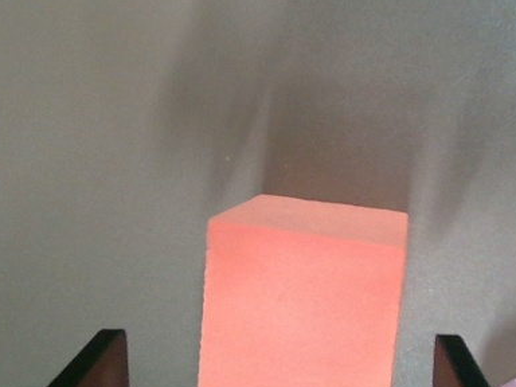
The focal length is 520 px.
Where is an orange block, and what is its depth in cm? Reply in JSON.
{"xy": [303, 292], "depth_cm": 15.8}
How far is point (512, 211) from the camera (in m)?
0.202
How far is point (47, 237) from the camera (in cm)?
23.8
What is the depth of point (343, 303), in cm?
15.5
